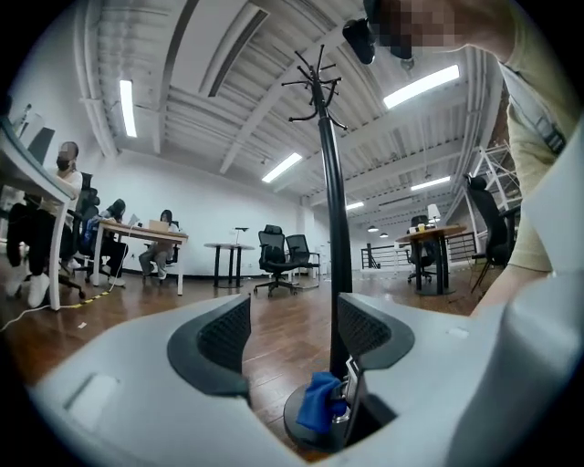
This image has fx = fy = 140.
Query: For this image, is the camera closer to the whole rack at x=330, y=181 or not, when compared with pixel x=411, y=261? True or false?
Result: True
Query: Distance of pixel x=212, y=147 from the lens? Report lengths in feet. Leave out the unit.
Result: 8.5
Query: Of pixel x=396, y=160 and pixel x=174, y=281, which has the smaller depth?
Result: pixel x=174, y=281
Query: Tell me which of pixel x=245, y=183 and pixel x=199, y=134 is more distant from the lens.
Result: pixel x=245, y=183
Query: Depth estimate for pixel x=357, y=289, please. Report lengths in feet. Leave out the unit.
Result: 6.6
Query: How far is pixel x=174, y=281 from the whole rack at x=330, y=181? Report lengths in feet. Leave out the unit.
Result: 9.8
